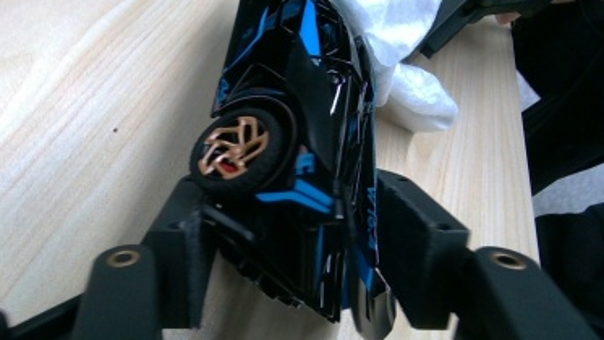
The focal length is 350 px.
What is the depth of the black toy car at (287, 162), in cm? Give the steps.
Actual size ≈ 4.2 cm
Edges: (192, 172), (372, 155)
Size in pixels = √((372 − 192)² + (172 − 155)²) = 181 px
Depth = focal length × actual size ÷ size in pixels = 350 × 4.2 ÷ 181 = 8.1 cm
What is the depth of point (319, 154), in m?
0.075
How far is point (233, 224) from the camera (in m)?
0.076
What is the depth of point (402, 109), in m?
0.152
